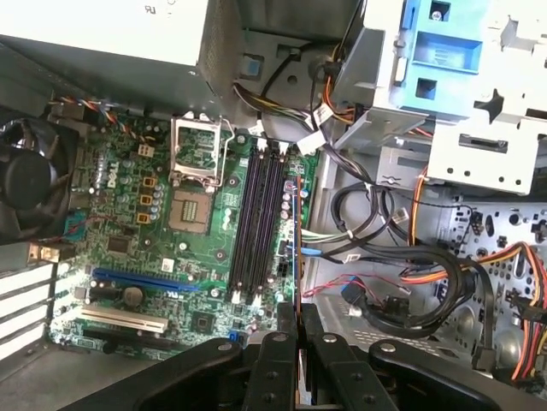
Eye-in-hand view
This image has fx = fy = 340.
<question>camera to point x=1, y=80 distance pls
Report lengths in millimetres. No need to be exact.</question>
<answer>239 mm</answer>
<question>camera to point x=305, y=127 distance pls
Report lengths in millimetres. No need to be exact.</question>
<answer>337 mm</answer>
<question>camera to point x=147, y=354 distance pls
Report lengths in millimetres. No need to be exact.</question>
<answer>347 mm</answer>
<question>camera to point x=211, y=199 distance pls
Report lengths in millimetres. No need to be exact.</question>
<answer>340 mm</answer>
